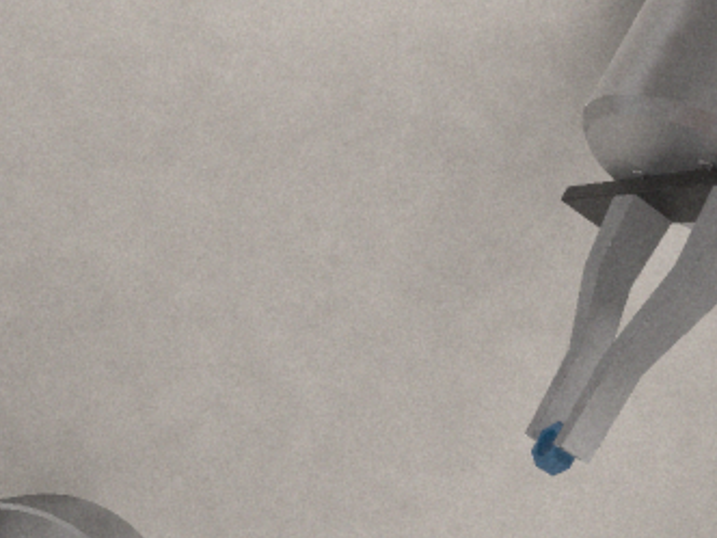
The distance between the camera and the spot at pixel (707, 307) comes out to 30 centimeters.
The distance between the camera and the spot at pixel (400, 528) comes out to 68 centimeters.
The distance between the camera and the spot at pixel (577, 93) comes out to 71 centimeters.
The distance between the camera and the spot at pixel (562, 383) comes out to 32 centimeters.
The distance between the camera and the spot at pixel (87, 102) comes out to 72 centimeters.
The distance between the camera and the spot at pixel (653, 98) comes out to 30 centimeters.
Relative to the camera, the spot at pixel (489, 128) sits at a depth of 71 centimeters.
